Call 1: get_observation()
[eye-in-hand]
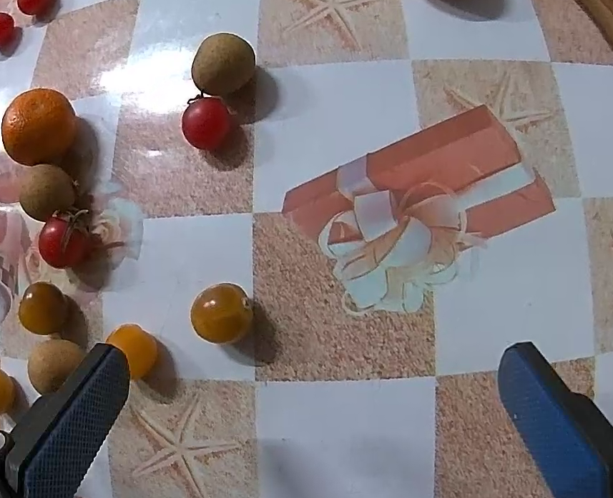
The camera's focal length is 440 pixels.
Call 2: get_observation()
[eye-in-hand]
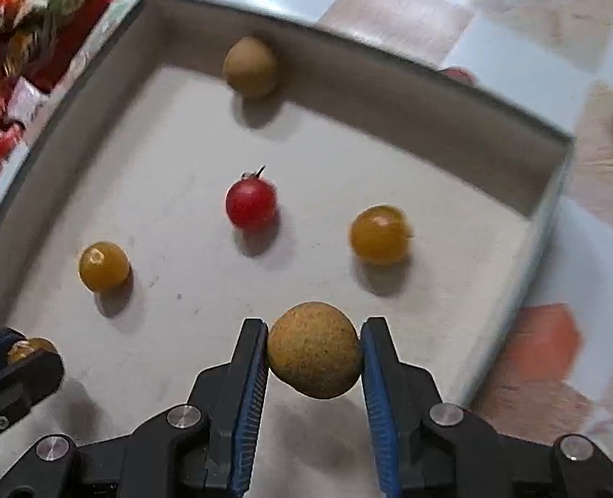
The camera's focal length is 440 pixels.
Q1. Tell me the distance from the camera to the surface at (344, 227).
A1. 6.7in.

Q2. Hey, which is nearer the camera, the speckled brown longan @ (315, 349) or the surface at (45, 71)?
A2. The speckled brown longan @ (315, 349).

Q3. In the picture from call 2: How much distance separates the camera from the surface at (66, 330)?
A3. 7.3in.

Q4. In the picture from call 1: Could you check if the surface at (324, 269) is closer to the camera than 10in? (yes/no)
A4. Yes.

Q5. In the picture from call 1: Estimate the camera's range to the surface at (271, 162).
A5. 6.7in.

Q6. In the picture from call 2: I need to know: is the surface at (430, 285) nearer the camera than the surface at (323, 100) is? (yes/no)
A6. Yes.

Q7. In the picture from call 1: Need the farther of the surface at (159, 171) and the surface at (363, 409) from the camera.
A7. The surface at (159, 171).

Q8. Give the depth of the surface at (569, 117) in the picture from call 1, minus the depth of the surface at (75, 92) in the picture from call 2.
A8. -1.0in.

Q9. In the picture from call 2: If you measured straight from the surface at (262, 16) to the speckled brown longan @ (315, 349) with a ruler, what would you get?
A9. 5.3in.

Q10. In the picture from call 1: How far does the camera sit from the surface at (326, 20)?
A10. 7.0in.

